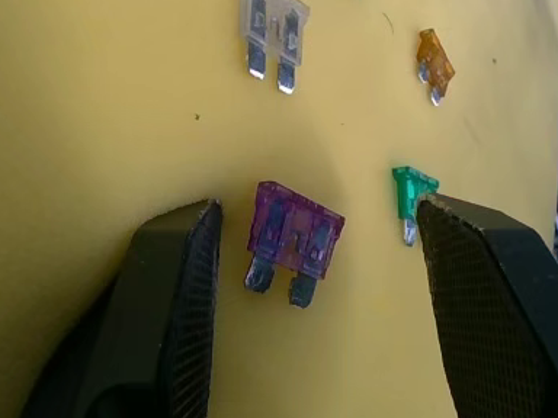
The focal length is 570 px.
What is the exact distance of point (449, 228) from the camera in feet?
0.27

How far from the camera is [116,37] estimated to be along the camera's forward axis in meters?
0.08

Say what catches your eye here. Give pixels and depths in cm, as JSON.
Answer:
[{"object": "purple fuse", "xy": [294, 240], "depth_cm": 10.0}]

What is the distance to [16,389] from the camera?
0.06 meters

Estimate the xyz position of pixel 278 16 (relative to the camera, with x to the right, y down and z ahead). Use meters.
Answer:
(0.000, -0.037, 0.106)

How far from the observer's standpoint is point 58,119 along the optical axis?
68 mm

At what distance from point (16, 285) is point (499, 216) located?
0.06m

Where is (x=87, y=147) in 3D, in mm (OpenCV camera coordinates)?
(-24, -8, 71)

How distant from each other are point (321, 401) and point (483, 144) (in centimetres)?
13.9

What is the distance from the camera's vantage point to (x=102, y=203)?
72mm

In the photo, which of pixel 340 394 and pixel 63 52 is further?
pixel 340 394

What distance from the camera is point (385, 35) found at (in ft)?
0.50

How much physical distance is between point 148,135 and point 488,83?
7.37 inches

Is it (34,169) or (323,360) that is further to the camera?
(323,360)

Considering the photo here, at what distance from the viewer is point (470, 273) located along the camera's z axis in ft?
0.25

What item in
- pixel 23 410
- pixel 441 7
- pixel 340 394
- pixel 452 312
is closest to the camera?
pixel 23 410

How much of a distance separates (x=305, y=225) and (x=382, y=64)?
0.06m

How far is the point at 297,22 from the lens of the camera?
11.1 cm
